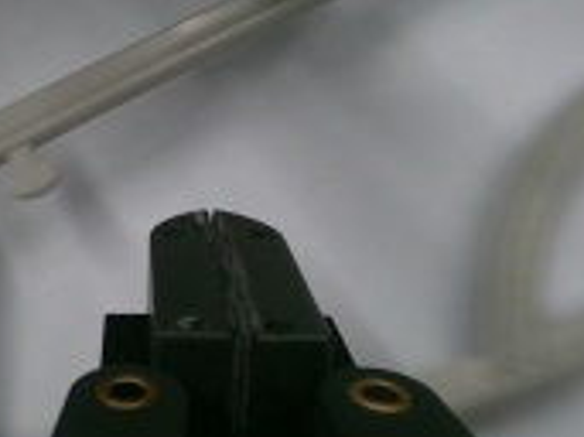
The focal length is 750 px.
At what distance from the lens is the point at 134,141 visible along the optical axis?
17.0 cm

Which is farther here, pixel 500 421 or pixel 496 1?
pixel 496 1

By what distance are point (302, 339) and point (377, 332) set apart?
0.076 meters

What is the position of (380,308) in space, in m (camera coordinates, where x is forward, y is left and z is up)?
(0.154, -0.017, -0.018)

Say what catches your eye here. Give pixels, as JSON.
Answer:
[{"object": "hanger", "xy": [90, 93]}]

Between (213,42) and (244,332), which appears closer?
(244,332)

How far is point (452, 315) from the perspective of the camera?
154mm

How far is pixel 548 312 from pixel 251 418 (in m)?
0.093

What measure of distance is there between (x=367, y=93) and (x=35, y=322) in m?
0.091

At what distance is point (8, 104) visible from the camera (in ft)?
0.571

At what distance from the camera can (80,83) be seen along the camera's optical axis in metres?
0.164

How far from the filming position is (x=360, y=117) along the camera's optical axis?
0.176m

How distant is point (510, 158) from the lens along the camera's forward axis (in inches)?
6.77

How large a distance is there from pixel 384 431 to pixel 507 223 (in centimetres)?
10.2

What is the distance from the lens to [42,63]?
18.1 cm

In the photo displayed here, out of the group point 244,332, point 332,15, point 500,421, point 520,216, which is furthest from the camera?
point 332,15

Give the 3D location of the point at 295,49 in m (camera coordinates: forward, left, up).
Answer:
(0.185, 0.000, 0.041)

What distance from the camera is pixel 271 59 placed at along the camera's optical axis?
0.183 meters
